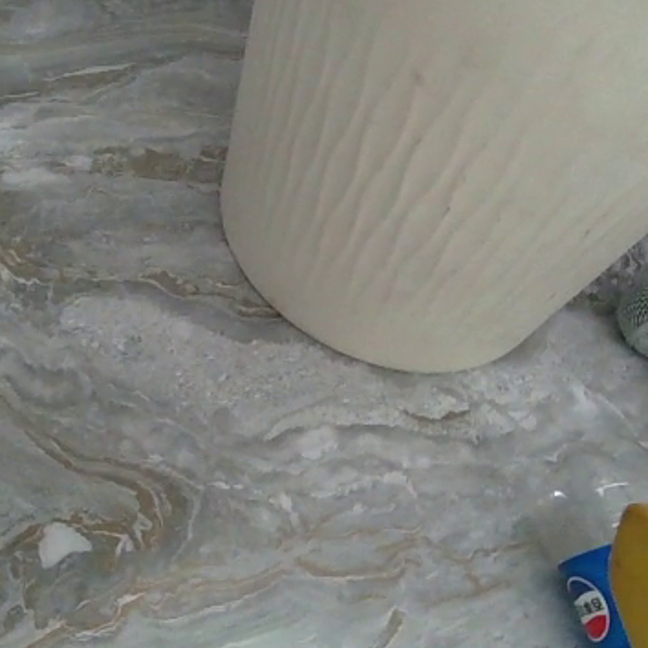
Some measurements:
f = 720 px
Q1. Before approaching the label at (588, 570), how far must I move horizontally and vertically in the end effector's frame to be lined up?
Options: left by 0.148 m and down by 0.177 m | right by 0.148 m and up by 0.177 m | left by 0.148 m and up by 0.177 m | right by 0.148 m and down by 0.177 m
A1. right by 0.148 m and down by 0.177 m

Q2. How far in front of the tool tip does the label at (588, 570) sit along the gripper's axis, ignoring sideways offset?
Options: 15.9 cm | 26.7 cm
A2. 15.9 cm

